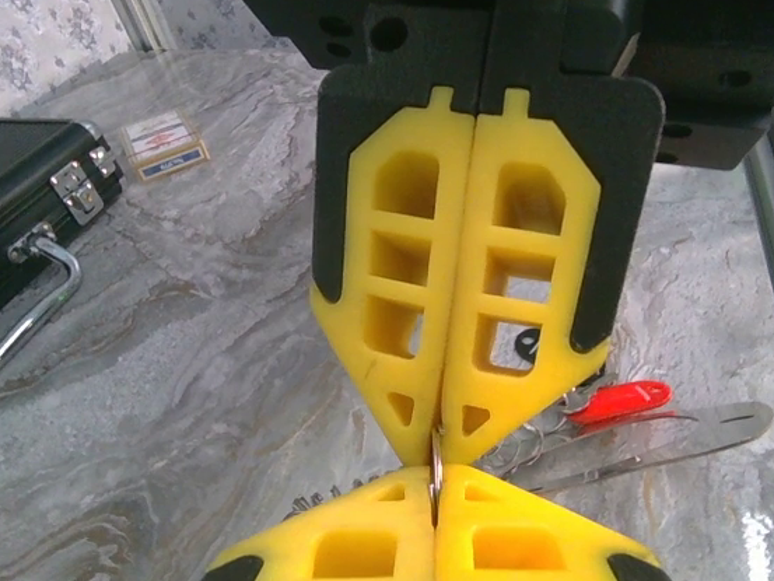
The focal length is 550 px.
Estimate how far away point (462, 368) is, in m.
0.092
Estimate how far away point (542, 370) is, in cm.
8.8
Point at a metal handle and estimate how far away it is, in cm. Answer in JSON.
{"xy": [39, 244], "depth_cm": 35.8}
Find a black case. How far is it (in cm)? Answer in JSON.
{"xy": [32, 167], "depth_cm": 36.7}
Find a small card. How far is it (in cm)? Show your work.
Pixel: (163, 144)
Edge pixels: (128, 157), (195, 132)
Span in the image = sqrt((195 - 128)^2 + (157 - 132)^2) = 72 px
True span: about 5.8 cm
Depth = focal length * true span / span in the image = 550 * 5.8 / 72 = 44.3 cm
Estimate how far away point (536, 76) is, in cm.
8.0
